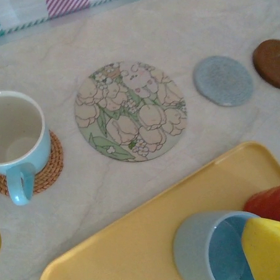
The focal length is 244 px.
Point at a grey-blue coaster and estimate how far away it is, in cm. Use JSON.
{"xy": [222, 81], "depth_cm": 42.7}
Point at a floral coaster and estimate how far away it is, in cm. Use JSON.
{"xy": [130, 110], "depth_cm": 38.9}
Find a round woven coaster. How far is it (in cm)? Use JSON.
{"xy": [49, 170], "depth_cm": 33.6}
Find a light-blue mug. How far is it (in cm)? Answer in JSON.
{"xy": [5, 130], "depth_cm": 32.1}
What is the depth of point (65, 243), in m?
0.309
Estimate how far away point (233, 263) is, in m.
0.314
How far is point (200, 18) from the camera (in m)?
0.485
